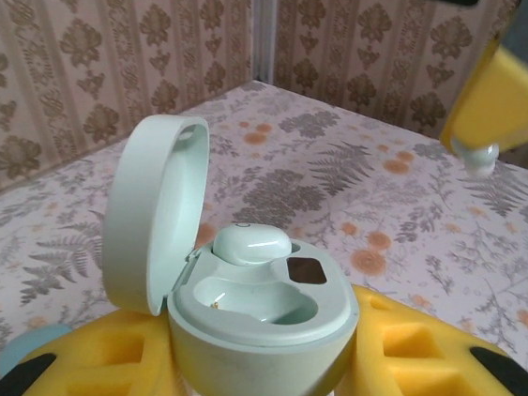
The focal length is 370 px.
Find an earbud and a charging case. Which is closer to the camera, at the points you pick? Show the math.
Earbud: at (244, 245), depth ≈ 9.1 cm
Charging case: at (263, 330), depth ≈ 6.1 cm
Comparison: 6.1 < 9.1
Closer: charging case
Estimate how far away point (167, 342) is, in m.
0.065
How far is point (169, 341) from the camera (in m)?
0.066
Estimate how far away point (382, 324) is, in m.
0.069
